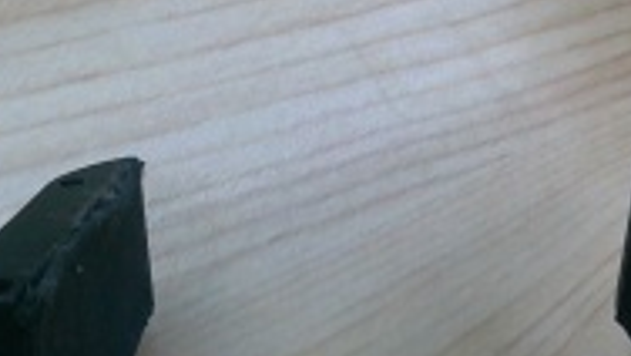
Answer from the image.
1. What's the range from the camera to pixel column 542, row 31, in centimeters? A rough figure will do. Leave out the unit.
15
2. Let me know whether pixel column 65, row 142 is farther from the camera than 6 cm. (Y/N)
Y
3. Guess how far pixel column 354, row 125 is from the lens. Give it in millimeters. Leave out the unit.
129
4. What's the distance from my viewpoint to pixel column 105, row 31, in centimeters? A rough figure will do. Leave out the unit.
13
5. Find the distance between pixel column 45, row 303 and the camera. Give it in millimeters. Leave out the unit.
67
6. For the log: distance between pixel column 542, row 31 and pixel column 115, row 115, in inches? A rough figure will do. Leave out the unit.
3
